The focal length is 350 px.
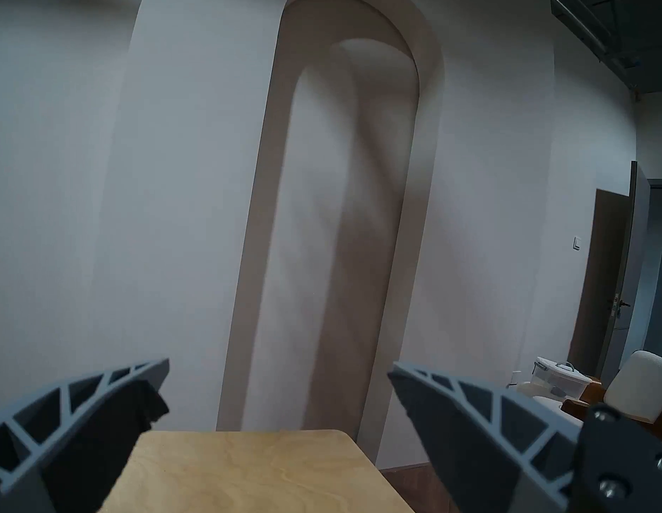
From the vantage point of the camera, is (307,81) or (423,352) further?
(423,352)

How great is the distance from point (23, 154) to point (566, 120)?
318.7cm

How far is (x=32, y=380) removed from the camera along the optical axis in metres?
1.067

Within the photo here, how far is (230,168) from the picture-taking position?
3.863 ft

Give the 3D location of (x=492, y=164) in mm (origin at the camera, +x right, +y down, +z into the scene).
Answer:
(811, -461, 1752)

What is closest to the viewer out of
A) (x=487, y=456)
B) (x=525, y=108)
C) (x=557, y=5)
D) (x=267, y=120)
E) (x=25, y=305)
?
(x=487, y=456)

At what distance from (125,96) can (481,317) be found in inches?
73.08

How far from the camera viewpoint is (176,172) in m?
1.098

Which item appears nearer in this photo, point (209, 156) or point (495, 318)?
point (209, 156)

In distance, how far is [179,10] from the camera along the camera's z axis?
41.16 inches

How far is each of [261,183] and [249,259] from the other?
330 millimetres

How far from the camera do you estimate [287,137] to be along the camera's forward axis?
4.794ft

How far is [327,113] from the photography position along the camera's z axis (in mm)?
1538

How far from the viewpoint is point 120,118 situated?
100.4 centimetres

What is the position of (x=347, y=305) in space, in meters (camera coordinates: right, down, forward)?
(0.084, 0.233, 1.668)

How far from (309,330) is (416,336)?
49.9 centimetres

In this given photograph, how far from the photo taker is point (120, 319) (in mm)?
1056

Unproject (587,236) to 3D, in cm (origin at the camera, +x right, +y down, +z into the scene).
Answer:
(199.6, -15.7, 261.0)

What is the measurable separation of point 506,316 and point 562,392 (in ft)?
1.741

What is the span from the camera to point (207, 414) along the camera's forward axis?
121.9 cm

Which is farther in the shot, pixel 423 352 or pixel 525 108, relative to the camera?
pixel 525 108

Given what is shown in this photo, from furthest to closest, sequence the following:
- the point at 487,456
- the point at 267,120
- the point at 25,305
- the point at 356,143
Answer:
the point at 356,143 → the point at 267,120 → the point at 25,305 → the point at 487,456

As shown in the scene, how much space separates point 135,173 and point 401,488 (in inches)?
70.54
